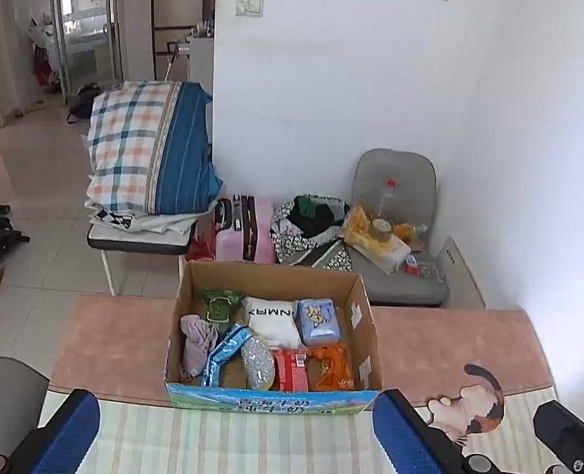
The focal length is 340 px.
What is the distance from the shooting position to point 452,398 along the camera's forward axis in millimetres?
604

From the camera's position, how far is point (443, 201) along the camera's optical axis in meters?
1.394

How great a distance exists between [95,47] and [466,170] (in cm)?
403.3

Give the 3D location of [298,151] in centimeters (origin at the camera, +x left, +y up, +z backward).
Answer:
(-3.1, 33.9, -131.3)

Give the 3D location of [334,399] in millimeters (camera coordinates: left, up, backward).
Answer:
(-73, -245, -479)

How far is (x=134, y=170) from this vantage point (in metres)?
1.160

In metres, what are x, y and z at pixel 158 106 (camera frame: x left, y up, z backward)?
(0.496, 0.529, -1.193)

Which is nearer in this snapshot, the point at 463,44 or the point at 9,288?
the point at 463,44

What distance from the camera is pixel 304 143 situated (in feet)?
4.240

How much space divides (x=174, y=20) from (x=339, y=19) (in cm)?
282.3

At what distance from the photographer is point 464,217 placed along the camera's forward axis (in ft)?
4.082

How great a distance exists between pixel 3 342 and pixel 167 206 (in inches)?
42.52

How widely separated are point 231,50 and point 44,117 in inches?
139.91

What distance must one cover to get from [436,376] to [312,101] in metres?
0.978

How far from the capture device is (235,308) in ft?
2.102

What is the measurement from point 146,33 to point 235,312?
141.61 inches

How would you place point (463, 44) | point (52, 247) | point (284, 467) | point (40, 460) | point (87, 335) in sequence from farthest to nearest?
point (52, 247), point (463, 44), point (87, 335), point (284, 467), point (40, 460)

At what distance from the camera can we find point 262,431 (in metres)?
0.499

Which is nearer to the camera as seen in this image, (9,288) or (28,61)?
(9,288)

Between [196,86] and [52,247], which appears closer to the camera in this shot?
[196,86]

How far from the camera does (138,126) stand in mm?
1160

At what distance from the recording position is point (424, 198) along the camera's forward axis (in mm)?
1390

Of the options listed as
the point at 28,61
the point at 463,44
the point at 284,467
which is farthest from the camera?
the point at 28,61
